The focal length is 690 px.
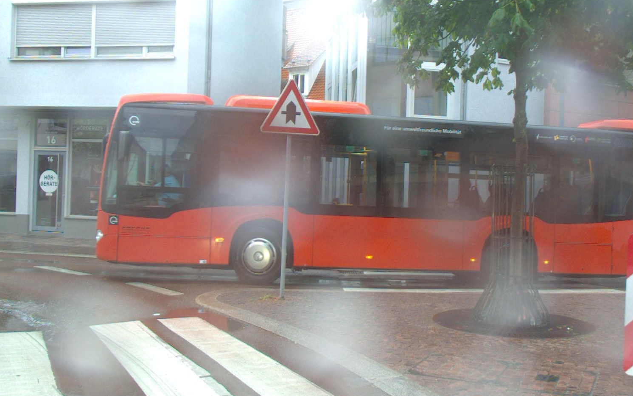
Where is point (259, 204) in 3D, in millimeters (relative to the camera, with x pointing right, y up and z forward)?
(-950, -108, 11465)

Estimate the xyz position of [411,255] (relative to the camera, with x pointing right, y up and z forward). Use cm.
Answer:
(164, -95, 1182)

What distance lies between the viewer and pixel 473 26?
7950 mm

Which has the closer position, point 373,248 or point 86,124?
point 373,248

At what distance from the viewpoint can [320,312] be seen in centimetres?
872

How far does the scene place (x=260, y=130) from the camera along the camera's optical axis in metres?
9.57

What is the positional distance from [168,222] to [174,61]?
277 inches

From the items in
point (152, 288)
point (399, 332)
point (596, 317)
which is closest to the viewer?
point (596, 317)

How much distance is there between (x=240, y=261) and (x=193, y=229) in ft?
3.02

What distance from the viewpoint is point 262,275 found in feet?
38.0

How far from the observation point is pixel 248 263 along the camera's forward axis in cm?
1152

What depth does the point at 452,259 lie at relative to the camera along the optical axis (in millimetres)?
11927

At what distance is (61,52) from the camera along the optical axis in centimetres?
1802

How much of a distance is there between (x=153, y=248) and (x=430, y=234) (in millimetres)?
4677

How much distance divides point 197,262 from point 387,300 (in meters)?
3.38

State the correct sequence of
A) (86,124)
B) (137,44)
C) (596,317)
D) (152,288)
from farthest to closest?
(86,124) > (137,44) > (152,288) > (596,317)

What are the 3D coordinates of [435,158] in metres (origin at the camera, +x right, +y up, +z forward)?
(2.51, 0.80, 14.40)

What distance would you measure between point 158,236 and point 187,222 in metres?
0.51

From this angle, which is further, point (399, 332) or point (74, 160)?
point (74, 160)

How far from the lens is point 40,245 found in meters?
17.1

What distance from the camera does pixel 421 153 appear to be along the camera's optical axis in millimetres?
12748

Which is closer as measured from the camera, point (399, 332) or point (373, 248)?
point (399, 332)

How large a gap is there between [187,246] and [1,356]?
5092 mm
